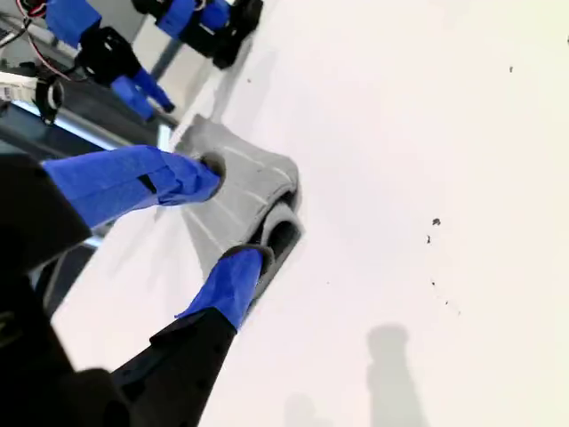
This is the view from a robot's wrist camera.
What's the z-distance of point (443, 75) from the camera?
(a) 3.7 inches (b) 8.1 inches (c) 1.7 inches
b
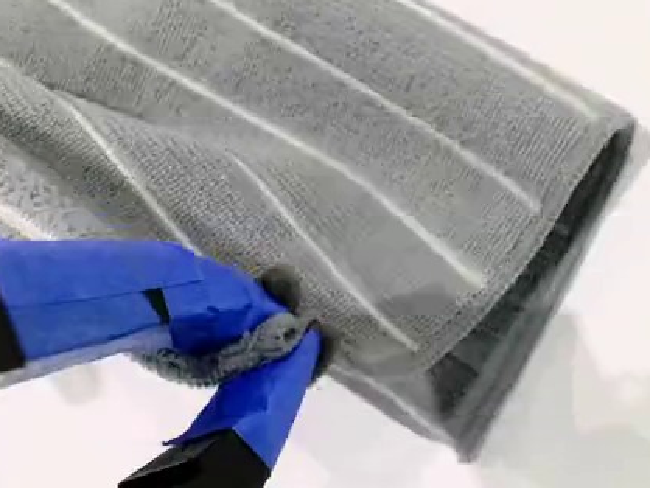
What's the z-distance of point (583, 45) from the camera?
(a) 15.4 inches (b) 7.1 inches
b
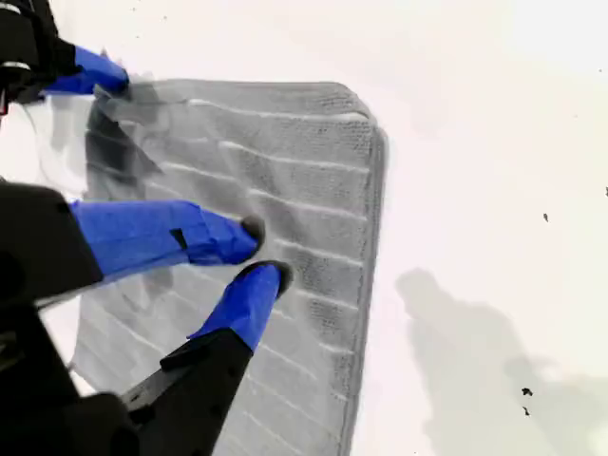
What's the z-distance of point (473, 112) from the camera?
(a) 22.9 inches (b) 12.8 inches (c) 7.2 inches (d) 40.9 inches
c
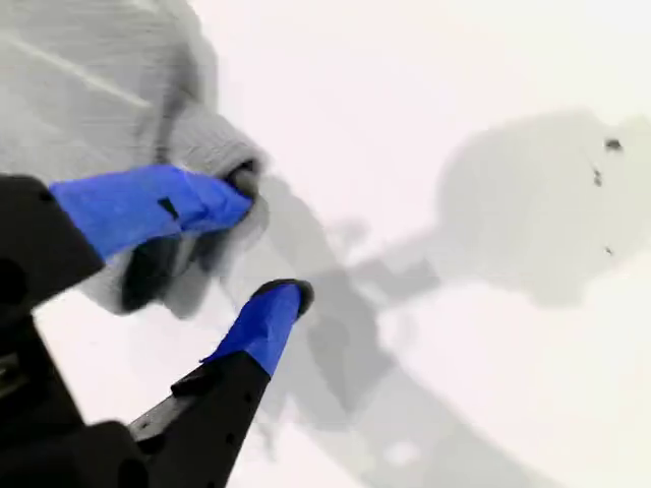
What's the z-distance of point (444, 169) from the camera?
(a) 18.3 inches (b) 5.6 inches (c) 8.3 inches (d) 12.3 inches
b
